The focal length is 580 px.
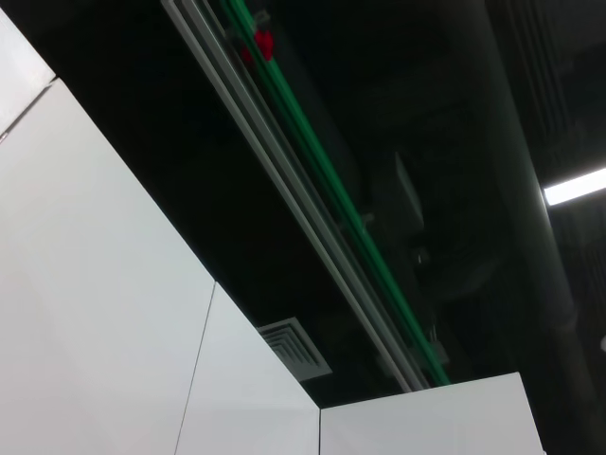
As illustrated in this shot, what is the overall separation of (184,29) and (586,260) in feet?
8.566

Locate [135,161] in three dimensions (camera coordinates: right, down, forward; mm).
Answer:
(-757, -324, 2727)

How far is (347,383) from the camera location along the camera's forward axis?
379.0 cm

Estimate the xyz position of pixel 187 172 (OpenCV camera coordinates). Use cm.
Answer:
(-52.2, -28.0, 276.8)

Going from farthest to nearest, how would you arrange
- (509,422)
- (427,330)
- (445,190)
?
(427,330) → (445,190) → (509,422)

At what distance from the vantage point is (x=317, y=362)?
365.6 cm

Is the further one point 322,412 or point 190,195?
point 190,195

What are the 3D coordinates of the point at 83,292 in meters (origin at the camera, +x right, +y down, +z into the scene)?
(-0.244, 0.071, 0.665)

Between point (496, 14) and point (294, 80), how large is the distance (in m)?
0.916

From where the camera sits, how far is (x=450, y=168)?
299.2cm

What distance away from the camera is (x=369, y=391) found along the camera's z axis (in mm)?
3854

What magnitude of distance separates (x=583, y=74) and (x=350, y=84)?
3.509ft

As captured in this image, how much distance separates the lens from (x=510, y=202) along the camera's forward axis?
10.302ft

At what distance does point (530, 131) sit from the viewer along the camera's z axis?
2.864 m

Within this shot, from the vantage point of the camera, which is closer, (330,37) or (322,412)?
(322,412)

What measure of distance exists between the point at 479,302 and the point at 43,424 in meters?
3.405

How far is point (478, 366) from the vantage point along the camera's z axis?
404.8 cm

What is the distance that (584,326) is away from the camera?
379.5 centimetres

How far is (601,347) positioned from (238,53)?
3.125 meters

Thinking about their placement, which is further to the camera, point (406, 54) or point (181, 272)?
point (406, 54)

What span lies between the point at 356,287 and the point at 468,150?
36.77 inches

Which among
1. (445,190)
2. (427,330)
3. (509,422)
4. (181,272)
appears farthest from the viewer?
(427,330)

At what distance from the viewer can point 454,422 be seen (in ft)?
3.544
